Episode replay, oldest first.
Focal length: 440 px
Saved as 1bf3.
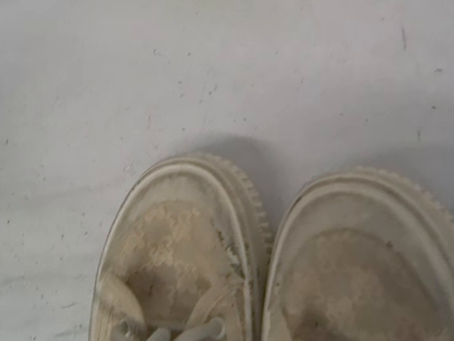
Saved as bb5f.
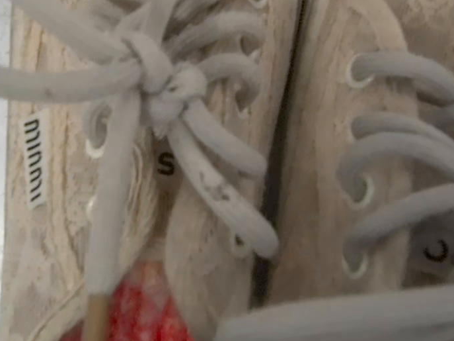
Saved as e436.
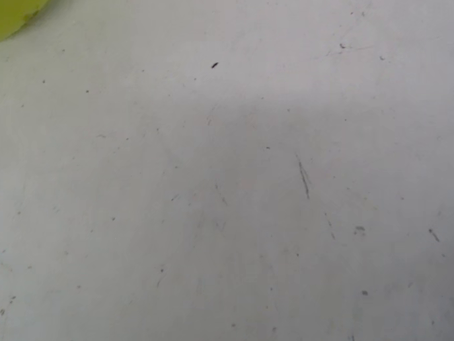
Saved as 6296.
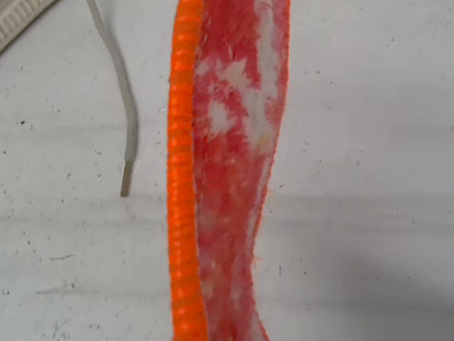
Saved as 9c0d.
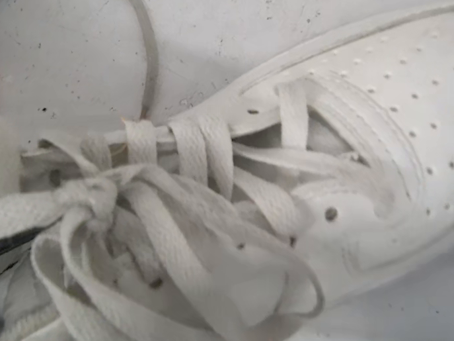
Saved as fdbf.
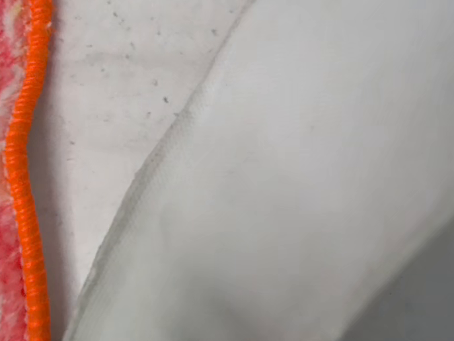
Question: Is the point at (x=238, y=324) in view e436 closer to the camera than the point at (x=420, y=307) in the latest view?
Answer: no

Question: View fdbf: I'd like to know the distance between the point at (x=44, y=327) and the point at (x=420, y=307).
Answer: ~10.7 centimeters

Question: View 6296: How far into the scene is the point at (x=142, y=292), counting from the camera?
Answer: ~20.5 centimeters

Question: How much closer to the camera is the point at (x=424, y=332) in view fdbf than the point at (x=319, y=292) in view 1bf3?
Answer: 9.1 centimeters

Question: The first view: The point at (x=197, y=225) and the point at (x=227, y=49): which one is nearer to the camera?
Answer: the point at (x=197, y=225)

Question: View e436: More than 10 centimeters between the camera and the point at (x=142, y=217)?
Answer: yes

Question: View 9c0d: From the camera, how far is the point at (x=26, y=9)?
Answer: ~28.5 centimeters

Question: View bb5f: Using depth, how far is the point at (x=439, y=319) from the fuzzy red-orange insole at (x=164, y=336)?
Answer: ~5.4 centimeters

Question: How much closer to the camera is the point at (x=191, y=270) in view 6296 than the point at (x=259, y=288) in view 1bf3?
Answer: 14.4 centimeters

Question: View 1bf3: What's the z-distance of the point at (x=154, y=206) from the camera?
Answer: ~23.6 centimeters

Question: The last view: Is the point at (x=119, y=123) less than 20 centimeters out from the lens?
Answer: yes

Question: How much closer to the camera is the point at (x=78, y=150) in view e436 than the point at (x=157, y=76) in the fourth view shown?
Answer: 7.7 centimeters

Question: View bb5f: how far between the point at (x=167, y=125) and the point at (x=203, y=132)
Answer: ~0.7 centimeters

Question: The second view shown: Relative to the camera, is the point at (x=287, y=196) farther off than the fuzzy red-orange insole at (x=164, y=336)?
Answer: yes

